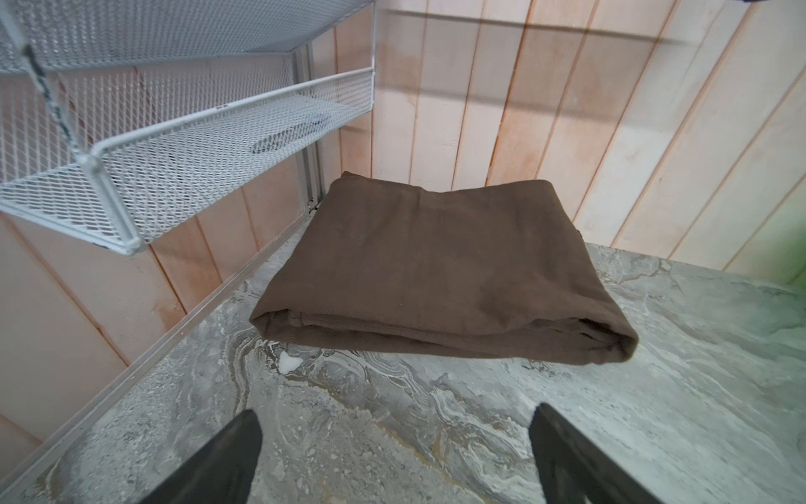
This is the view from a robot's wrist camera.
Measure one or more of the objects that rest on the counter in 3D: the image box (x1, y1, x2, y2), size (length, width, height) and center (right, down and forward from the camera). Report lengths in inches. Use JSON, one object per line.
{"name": "folded brown cloth", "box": [251, 173, 638, 364], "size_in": [12.4, 8.6, 2.7], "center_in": [1.5, 0.1, 12.5]}

